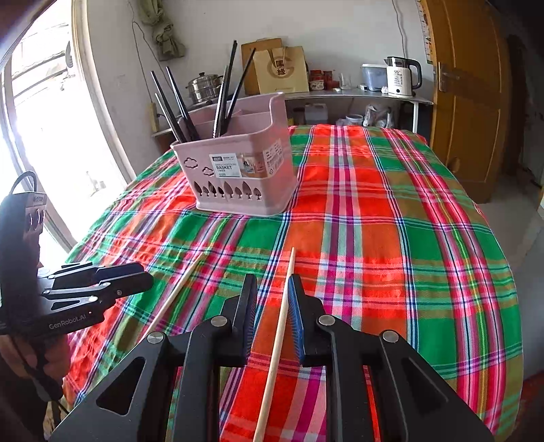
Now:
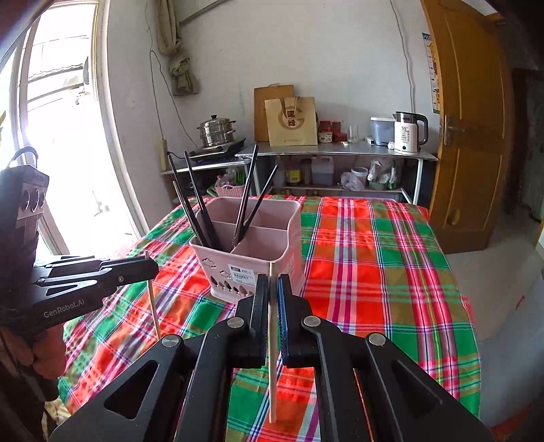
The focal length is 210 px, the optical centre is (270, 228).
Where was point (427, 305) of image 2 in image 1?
[439, 204]
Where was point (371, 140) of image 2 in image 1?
[364, 87]
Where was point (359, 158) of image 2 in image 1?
[353, 105]
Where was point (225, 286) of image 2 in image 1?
[210, 190]
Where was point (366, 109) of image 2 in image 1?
[358, 59]
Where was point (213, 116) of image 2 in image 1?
[201, 74]
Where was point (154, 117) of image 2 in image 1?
[142, 82]
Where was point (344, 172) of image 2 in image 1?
[339, 119]
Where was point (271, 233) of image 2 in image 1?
[254, 119]
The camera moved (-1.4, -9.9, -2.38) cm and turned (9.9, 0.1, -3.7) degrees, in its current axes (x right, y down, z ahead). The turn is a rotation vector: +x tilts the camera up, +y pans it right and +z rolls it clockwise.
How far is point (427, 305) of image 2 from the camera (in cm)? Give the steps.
Same point in image 1: (439, 204)
Lens distortion: too large to triangulate
Depth ≈ 24.0 cm
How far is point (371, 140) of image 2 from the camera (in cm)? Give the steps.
Same point in image 1: (364, 87)
Lens distortion: too large to triangulate
Depth ≈ 117.6 cm
